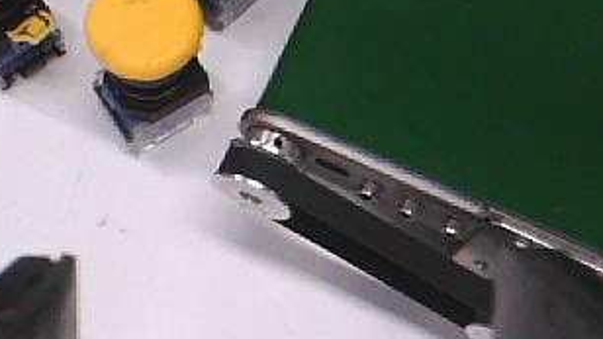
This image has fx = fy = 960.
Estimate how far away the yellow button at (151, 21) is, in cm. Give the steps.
Physical span ≈ 3.7 cm
Opposite edges: (92, 51), (196, 0)
Apparent span = sqrt((196 - 92)^2 + (51 - 0)^2) = 116 px
Depth = focal length * physical span / apparent span = 960 * 3.7 / 116 = 30.6 cm
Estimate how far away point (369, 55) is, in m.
0.312
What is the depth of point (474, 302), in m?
0.305
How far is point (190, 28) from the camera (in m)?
0.307
